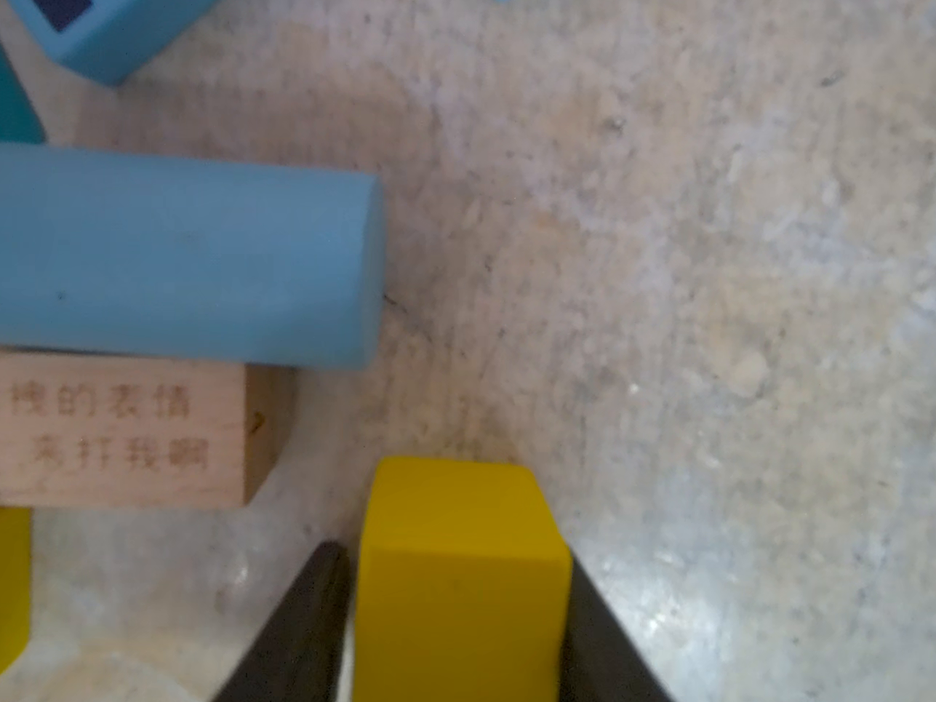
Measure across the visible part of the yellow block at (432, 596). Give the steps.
Real span ≈ 3.1 cm
Edge pixels: (356, 593), (567, 604)
Span in pixels = √((567 − 356)² + (604 − 593)²) = 211 px
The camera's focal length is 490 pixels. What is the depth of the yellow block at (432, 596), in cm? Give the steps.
Depth = focal length × real span / span in pixels = 490 × 3.1 / 211 = 7.2 cm
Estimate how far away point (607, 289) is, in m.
0.095
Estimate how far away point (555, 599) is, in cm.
7.1
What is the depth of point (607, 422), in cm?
9.7
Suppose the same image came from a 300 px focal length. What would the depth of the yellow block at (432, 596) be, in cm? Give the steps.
Depth = focal length × real span / span in pixels = 300 × 3.1 / 211 = 4.4 cm
